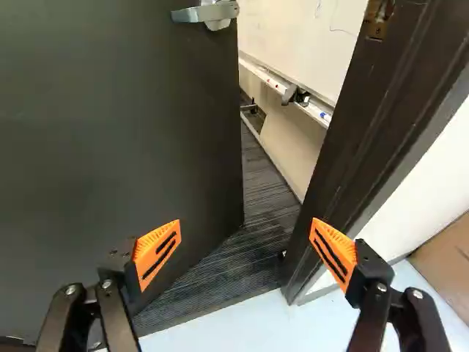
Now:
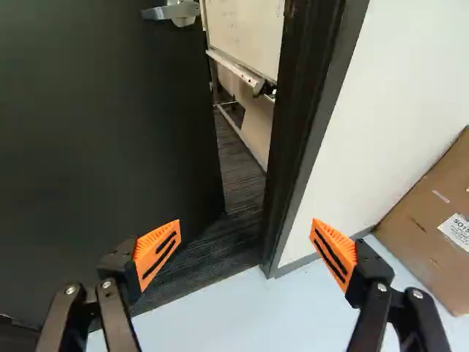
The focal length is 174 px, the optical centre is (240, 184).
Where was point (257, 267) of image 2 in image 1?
[278, 290]
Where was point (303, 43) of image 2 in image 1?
[400, 59]
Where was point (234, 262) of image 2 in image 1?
[253, 283]
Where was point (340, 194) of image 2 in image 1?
[391, 229]
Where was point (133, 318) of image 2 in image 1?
[145, 337]
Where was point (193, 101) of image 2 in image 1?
[221, 112]
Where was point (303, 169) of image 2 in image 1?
[365, 212]
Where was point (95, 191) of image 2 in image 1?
[113, 211]
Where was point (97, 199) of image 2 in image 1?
[115, 219]
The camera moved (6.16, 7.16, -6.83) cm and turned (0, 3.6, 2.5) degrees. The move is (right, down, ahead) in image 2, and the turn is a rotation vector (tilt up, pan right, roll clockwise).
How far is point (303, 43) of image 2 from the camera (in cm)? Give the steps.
Match in image 1: (400, 59)
Lens distortion: too large to triangulate
Depth by eye ~ 26.3 cm
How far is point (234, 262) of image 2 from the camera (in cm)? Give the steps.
Match in image 1: (253, 283)
Lens distortion: small
Without the rotation = (253, 283) rotated by (0, -3.6, -2.5) degrees = (246, 282)
Disparity in y = 282 - 262 = 20 px
Pixels from centre = 282 - 184 = 98 px
Depth = (focal length * move down - pixels from centre * move ahead) / disparity = (174 * 7.16 - 98 * (-6.83)) / 20 = (1245.84 - (-669.34)) / 20 = 1915.18 / 20 = 95.8 cm
